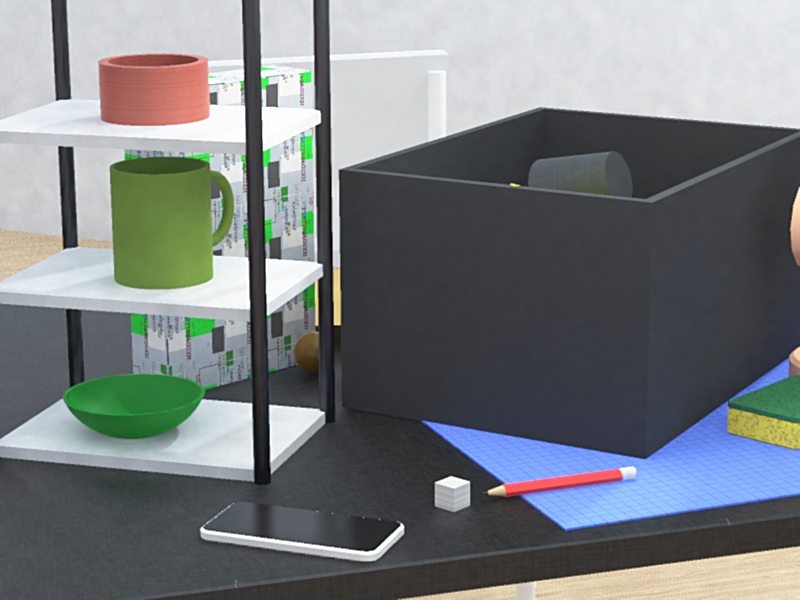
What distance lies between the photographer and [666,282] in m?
1.670

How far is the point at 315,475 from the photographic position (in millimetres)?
1649

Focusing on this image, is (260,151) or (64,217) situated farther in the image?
(64,217)

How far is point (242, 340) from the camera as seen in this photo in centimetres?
190.5

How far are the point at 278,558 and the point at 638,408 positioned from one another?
36.4cm

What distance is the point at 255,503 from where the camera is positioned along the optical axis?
5.125 ft

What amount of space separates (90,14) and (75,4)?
2.15 inches

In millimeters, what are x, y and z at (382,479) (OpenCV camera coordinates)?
(-14, 147, 1639)

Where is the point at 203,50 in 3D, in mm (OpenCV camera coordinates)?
(-526, -668, 5357)

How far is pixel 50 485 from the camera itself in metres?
1.629

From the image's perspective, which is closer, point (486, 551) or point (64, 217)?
point (486, 551)

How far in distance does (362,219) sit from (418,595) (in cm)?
41.7

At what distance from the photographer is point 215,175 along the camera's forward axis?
5.639ft

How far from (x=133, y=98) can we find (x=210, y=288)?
169 millimetres

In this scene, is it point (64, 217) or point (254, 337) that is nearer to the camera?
point (254, 337)

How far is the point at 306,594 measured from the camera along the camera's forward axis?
56.79 inches

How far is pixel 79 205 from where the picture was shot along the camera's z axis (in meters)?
5.656
